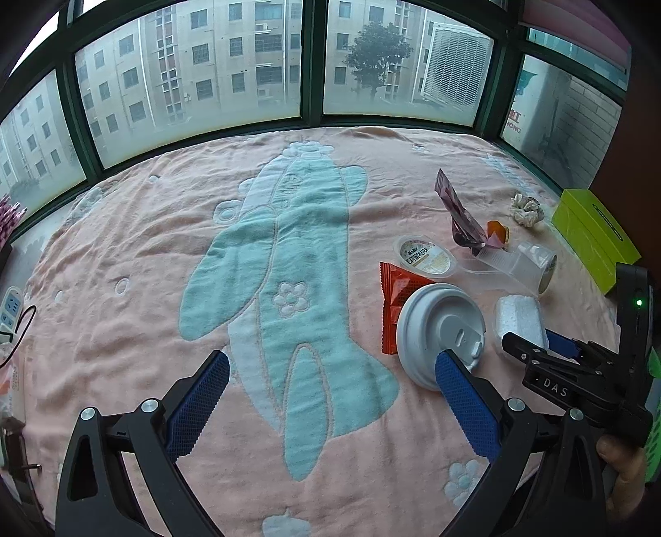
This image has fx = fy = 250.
The distance from the camera to pixel 316,428 is 17.2 centimeters.
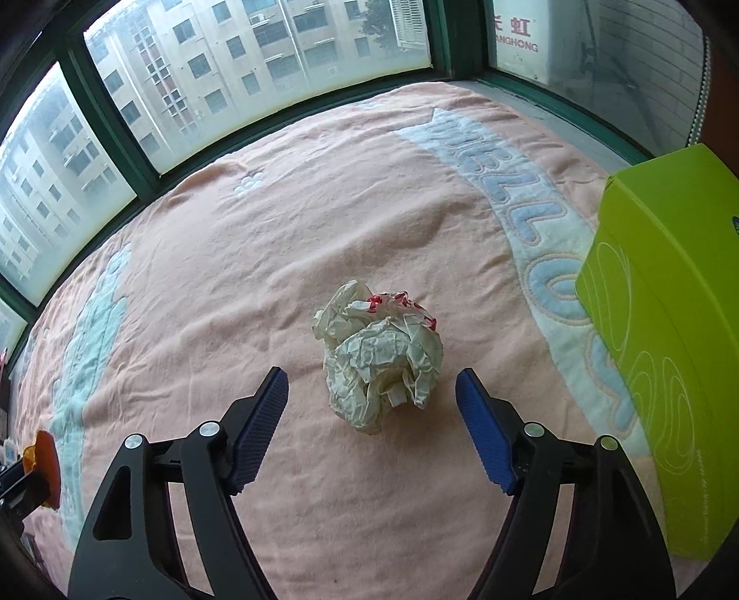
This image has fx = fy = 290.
The distance from the camera to pixel 266,195 is 26.5 centimeters.
